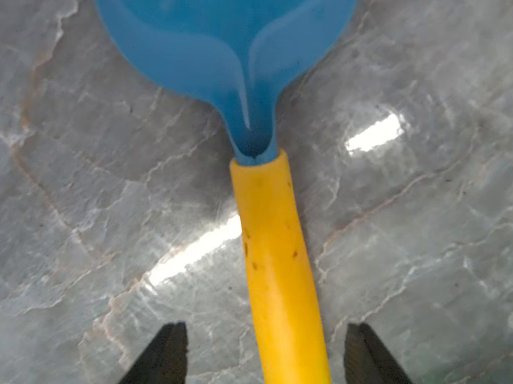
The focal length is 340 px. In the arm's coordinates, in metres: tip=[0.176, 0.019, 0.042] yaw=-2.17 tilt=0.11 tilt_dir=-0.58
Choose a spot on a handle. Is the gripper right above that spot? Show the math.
Handle: pixel (288, 326)
Where the gripper would land: (264, 312)
Error right in the image ≈ 0.008 m
Error up in the image ≈ -0.006 m
Image right, in the arm's axes = (cos(yaw), sin(yaw)) = (cos(-2.17), sin(-2.17)) = (-0.564, -0.826)
Image up, in the arm's axes = (-sin(yaw), cos(yaw)) = (0.826, -0.564)
Move = error right * image right + error up * image up = 0.008 * (-0.564, -0.826) + (-0.006) * (0.826, -0.564) = (-0.009, -0.003) m
Target = tip + move = (0.176, 0.019) + (-0.009, -0.003) = (0.167, 0.016) m
Distance to move = sqrt((-0.009)^2 + (-0.003)^2) = 0.009 m
Lined up (within 0.02 m)? 0.009 < 0.02, so yes
